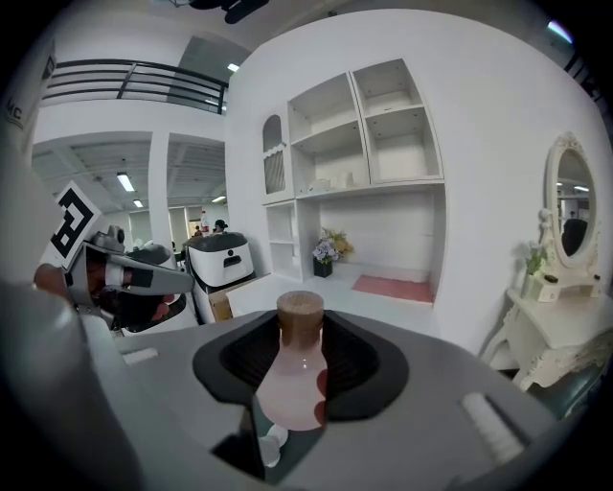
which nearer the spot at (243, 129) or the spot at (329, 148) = the spot at (329, 148)
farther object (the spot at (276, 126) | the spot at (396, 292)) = the spot at (276, 126)
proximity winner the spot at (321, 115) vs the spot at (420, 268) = the spot at (420, 268)
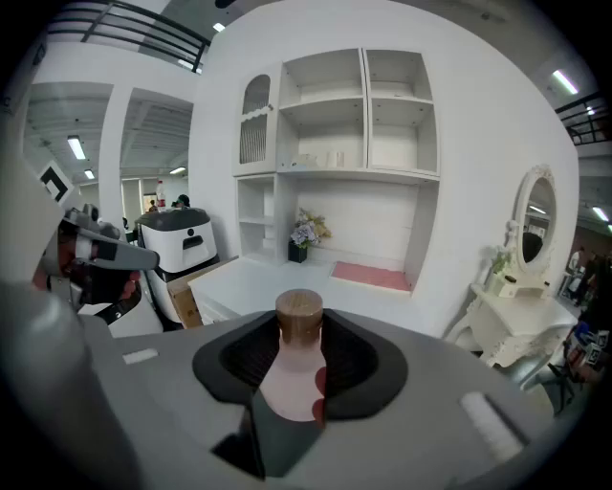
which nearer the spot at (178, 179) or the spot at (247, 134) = the spot at (247, 134)
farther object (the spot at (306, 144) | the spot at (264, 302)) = the spot at (306, 144)
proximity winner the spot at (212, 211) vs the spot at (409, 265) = the spot at (409, 265)
